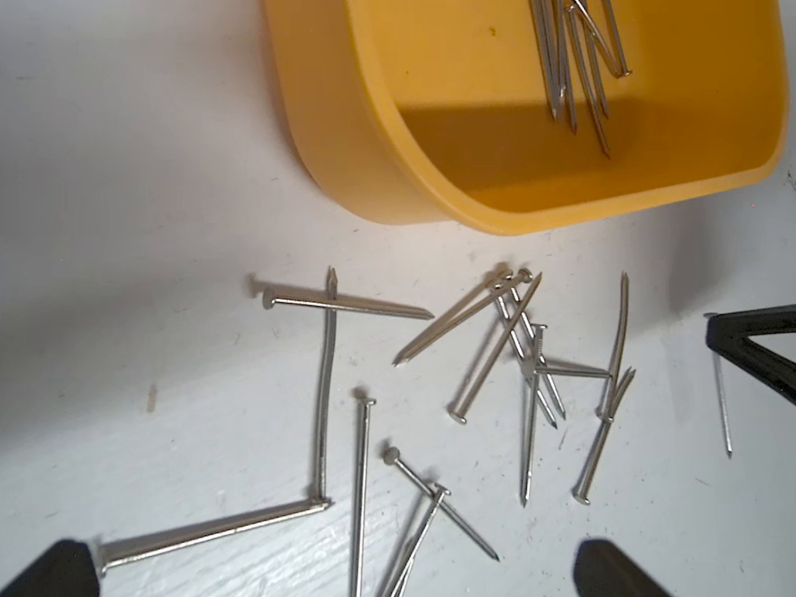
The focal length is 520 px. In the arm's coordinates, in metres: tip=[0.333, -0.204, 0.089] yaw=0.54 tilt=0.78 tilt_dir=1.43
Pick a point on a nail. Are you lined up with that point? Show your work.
Nail: pixel (391, 453)
Where the gripper would land if it went straight down: (209, 470)
Gap right in the image: about 0.066 m
Gap up in the image: about -0.002 m
Image right, in the arm's axes = (cos(yaw), sin(yaw)) = (cos(0.54), sin(0.54)) = (0.858, 0.514)
Image up, in the arm's axes = (-sin(yaw), cos(yaw)) = (-0.514, 0.858)
Move = gap right * image right + gap up * image up = 0.066 * (0.858, 0.514) + (-0.002) * (-0.514, 0.858) = (0.058, 0.032) m
Target = tip + move = (0.333, -0.204) + (0.058, 0.032) = (0.391, -0.172) m
Length of the move = sqrt(0.058^2 + 0.032^2) = 0.066 m
Lined up (within 0.02 m)? 0.066 >= 0.02, so no
